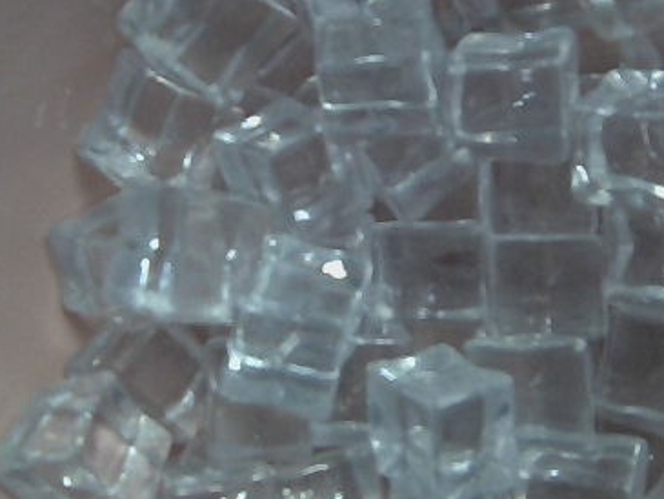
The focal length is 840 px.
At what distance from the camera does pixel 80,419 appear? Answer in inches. 6.4 inches
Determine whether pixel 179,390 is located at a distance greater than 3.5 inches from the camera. yes
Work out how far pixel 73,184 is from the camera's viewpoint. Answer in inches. 6.8 inches
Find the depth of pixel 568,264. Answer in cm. 16.1 centimeters
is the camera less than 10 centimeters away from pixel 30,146 no
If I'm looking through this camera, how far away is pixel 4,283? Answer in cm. 16.6 centimeters
